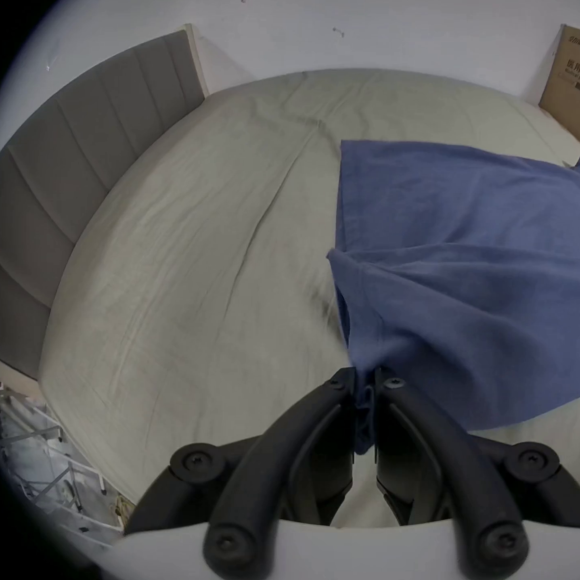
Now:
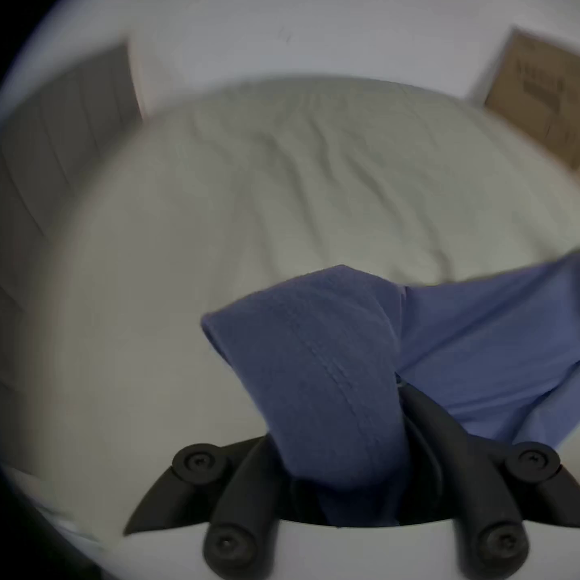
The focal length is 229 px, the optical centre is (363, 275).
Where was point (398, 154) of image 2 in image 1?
[435, 143]
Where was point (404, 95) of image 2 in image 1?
[454, 92]
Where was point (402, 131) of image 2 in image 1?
[444, 123]
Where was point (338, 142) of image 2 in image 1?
[380, 128]
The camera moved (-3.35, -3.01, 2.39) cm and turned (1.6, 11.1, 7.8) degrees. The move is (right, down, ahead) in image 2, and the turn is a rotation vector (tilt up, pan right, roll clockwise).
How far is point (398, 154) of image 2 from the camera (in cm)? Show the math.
In image 1: (435, 143)
Lens distortion: too large to triangulate
Estimated depth ≈ 33.2 cm
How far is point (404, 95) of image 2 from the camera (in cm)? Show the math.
In image 1: (454, 92)
Lens distortion: too large to triangulate
Estimated depth ≈ 63.6 cm
